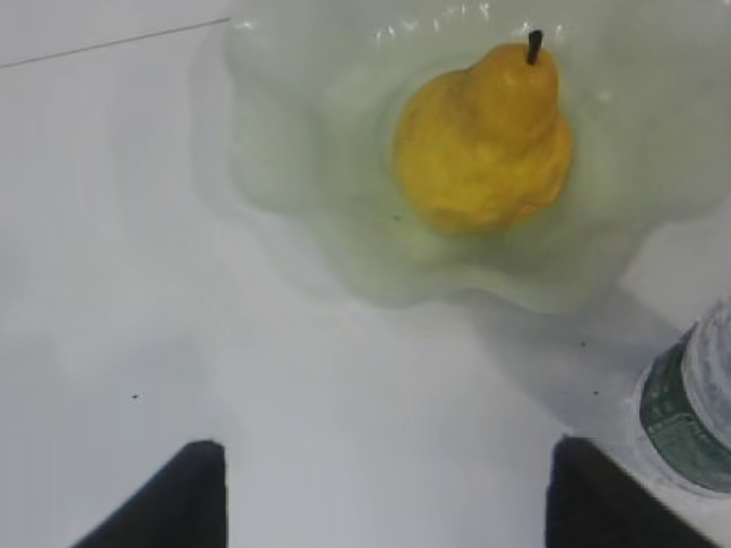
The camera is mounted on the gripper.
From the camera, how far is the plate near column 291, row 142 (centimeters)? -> ~34.7 centimeters
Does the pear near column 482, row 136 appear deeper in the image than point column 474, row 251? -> No
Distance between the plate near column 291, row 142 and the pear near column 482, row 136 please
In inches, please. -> ~3.7 inches
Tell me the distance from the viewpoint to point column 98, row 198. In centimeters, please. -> ~37.7 centimeters
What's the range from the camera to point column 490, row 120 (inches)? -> ~11.5 inches
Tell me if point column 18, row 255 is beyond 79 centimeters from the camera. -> No
